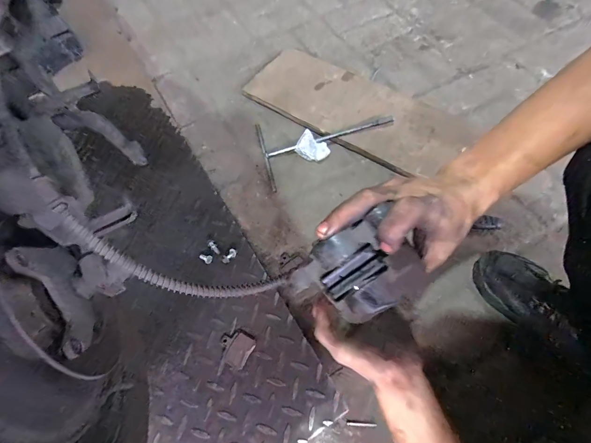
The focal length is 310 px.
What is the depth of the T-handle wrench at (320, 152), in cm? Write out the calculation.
Edge pixels: (255, 130), (393, 122)
Actual size parallel to the image plane ≈ 31.7 cm
Size in pixels = sqrt((393 - 255)^2 + (130 - 122)^2) = 138 px
Depth = focal length * actual size / size in pixels = 310 * 31.7 / 138 = 71.2 cm
